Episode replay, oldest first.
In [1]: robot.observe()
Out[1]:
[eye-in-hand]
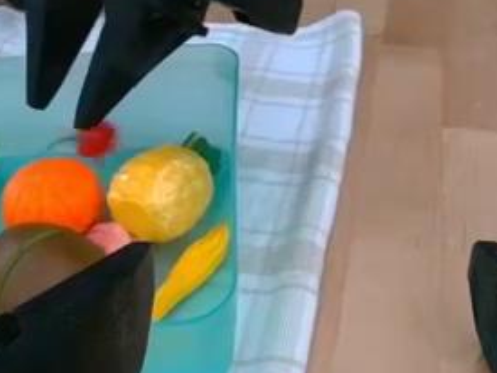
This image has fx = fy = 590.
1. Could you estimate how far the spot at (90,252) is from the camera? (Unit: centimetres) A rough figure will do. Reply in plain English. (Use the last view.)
From the look of it, the spot at (90,252) is 26 cm from the camera.
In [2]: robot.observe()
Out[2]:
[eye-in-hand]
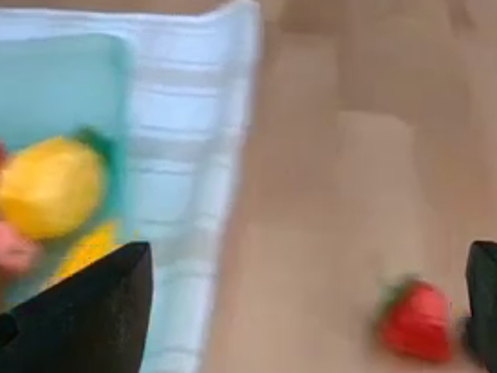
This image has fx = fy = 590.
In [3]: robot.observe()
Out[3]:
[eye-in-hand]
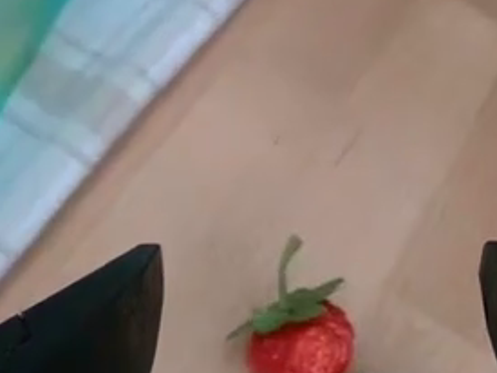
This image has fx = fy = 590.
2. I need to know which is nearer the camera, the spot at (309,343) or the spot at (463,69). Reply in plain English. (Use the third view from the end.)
Of the spot at (309,343) and the spot at (463,69), the shallower in depth is the spot at (309,343).
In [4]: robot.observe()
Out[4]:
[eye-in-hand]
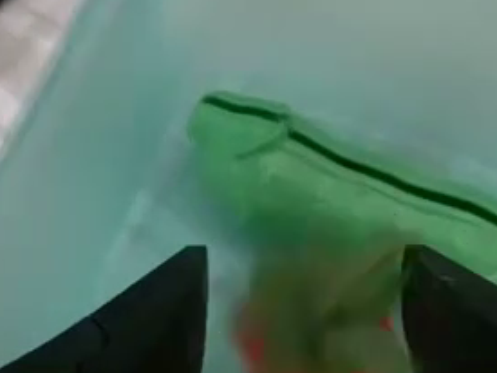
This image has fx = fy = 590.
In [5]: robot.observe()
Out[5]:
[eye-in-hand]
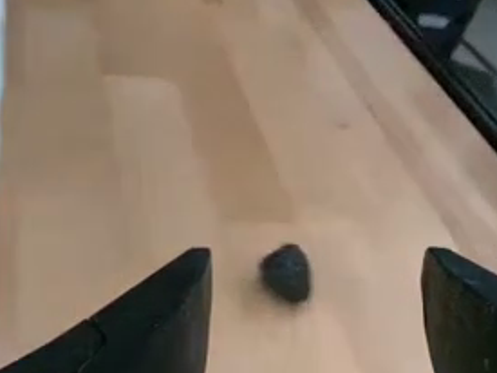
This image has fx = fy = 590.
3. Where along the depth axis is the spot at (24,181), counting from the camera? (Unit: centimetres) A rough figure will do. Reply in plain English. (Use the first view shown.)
Seen from the camera, the spot at (24,181) lies at a depth of 30 cm.
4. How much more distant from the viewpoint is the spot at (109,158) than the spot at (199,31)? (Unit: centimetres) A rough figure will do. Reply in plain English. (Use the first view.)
The camera's distance to the spot at (109,158) is greater than its distance to the spot at (199,31) by 7 cm.
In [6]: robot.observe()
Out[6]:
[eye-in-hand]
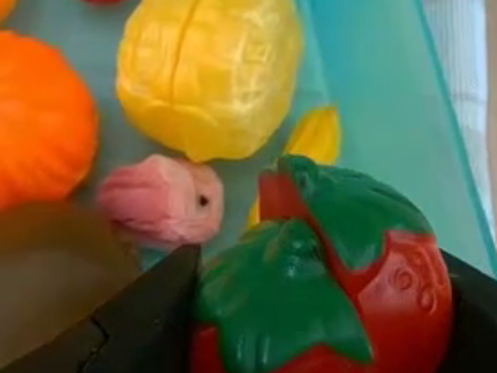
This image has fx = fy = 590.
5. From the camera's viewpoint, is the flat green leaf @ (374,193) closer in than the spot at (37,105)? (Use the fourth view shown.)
no
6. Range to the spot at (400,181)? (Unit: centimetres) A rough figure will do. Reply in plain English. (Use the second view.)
The spot at (400,181) appears at a camera distance of 34 cm.
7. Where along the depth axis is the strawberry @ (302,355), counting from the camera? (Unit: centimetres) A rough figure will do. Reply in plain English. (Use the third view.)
The camera is separated from the strawberry @ (302,355) by 17 cm.
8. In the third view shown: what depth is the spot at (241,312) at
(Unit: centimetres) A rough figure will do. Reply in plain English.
The spot at (241,312) lies at roughly 20 cm from the camera.
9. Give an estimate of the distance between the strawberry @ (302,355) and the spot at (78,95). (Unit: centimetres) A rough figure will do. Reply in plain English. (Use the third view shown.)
The strawberry @ (302,355) and the spot at (78,95) are 12 cm apart.
